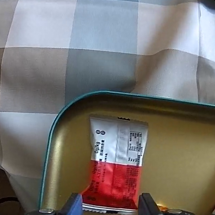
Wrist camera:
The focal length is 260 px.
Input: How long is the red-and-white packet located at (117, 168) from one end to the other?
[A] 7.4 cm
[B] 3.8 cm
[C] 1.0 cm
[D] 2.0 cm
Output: [A] 7.4 cm
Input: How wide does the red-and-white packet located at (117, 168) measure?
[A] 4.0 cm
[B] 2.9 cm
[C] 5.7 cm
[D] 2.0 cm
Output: [A] 4.0 cm
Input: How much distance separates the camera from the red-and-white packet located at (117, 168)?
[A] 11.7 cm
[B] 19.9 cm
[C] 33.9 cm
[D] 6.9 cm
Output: [B] 19.9 cm
